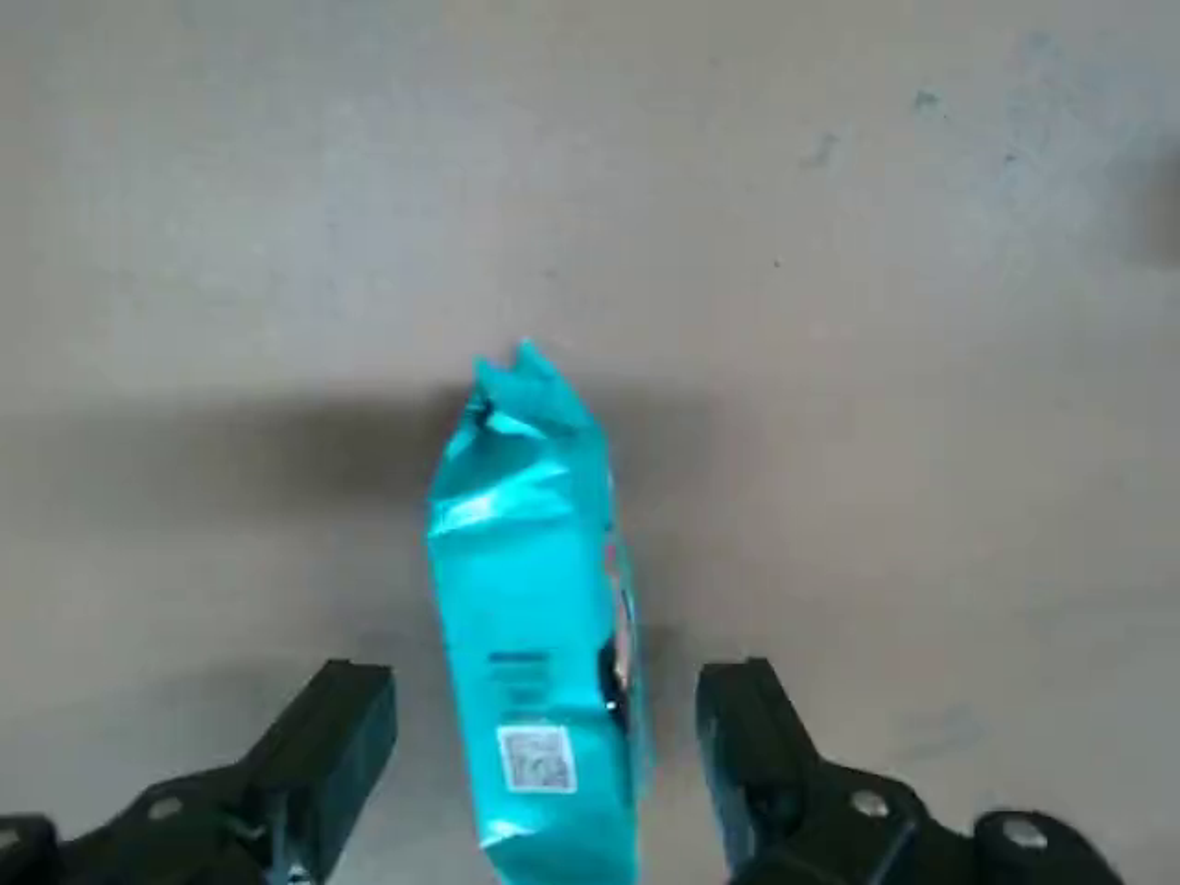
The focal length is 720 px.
- the code at (537, 756) distance from viewpoint: 15 cm
